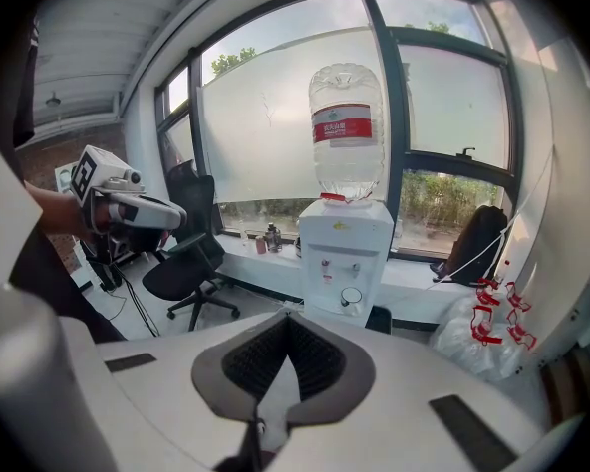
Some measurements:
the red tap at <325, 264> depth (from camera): 0.52m.
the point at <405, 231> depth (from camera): 0.96m.
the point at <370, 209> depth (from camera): 0.48m.
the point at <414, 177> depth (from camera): 0.79m.
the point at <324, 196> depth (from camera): 0.53m.
